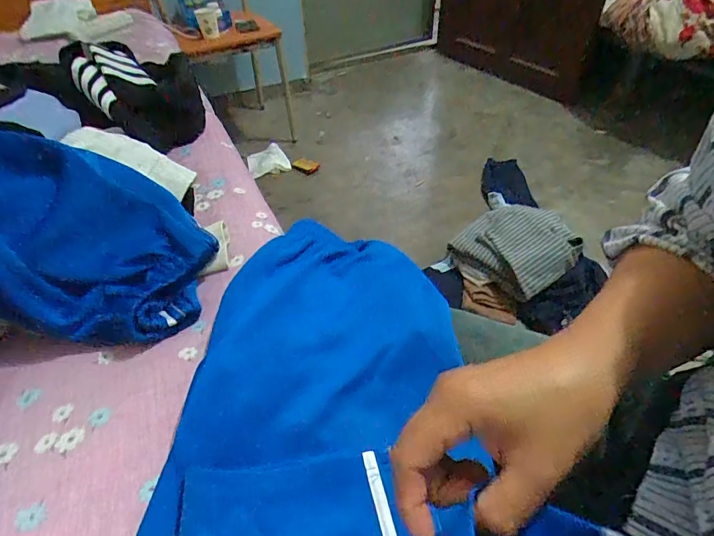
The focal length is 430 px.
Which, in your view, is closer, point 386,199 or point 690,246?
point 690,246

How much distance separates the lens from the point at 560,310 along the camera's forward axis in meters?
1.11

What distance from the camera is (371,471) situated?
1.226 feet

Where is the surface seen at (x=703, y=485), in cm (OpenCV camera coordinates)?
(18.9, 11.8, 23.6)

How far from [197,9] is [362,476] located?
1425mm

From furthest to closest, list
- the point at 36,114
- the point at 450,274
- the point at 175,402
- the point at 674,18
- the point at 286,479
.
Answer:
1. the point at 674,18
2. the point at 450,274
3. the point at 36,114
4. the point at 175,402
5. the point at 286,479

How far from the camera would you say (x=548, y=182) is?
160.6 cm

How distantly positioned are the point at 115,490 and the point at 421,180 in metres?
1.51

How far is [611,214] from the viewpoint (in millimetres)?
1570

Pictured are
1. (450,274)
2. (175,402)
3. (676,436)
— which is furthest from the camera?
(450,274)

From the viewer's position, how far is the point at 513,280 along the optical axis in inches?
46.29

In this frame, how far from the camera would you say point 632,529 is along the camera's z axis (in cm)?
29.5

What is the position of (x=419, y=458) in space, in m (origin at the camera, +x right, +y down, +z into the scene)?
(0.031, 0.096, 0.218)

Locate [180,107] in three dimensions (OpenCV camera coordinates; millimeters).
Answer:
(-340, -308, 835)

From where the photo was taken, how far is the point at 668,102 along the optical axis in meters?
1.51

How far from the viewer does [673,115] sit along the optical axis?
150.9 centimetres

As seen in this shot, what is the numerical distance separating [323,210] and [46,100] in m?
0.96

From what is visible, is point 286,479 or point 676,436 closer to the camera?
point 676,436

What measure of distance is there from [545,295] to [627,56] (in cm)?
113.9

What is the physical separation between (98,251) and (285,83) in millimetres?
1954

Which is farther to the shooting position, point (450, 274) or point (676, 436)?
point (450, 274)

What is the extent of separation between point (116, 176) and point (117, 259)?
0.10m

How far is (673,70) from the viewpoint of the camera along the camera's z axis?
149.1 cm
